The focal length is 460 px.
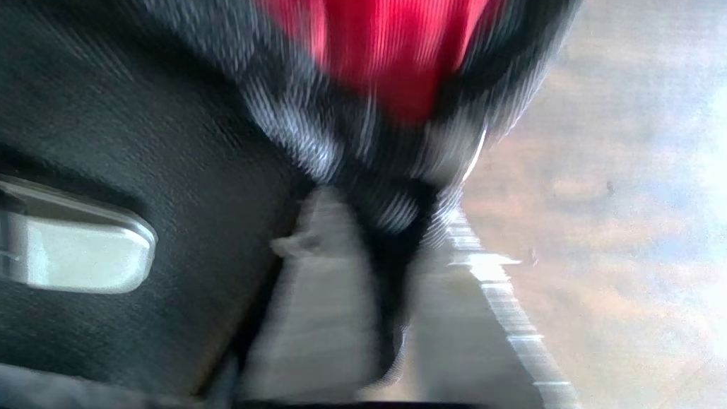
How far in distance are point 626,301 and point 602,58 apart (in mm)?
228

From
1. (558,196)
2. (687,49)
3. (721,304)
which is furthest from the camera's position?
(721,304)

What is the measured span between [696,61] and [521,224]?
0.425 feet

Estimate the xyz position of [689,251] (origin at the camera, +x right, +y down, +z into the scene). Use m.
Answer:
(0.235, 0.034, 0.341)

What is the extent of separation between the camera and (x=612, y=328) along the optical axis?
0.41 m

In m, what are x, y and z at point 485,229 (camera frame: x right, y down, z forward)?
(0.083, 0.018, 0.317)

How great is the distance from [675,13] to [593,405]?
0.44 metres

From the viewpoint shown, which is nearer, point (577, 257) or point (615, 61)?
point (615, 61)

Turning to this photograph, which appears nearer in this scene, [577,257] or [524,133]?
[524,133]

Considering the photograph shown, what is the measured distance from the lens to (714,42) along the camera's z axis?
23.7 centimetres

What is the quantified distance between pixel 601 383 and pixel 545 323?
14.7cm

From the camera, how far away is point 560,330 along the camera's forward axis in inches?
15.97

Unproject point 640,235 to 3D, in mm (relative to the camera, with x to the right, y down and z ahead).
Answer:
(193, 22, 327)

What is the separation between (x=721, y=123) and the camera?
0.27m

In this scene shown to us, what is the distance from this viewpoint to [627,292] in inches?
14.59

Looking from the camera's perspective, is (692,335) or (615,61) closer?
(615,61)

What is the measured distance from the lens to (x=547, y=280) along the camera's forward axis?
0.36 meters

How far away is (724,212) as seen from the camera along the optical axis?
1.036 ft

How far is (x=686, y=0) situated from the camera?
22.2cm

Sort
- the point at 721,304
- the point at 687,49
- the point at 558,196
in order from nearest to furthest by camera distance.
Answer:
the point at 687,49 → the point at 558,196 → the point at 721,304

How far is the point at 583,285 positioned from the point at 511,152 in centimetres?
15.3

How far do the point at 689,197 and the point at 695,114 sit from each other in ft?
0.22

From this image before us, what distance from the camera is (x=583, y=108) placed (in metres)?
0.26
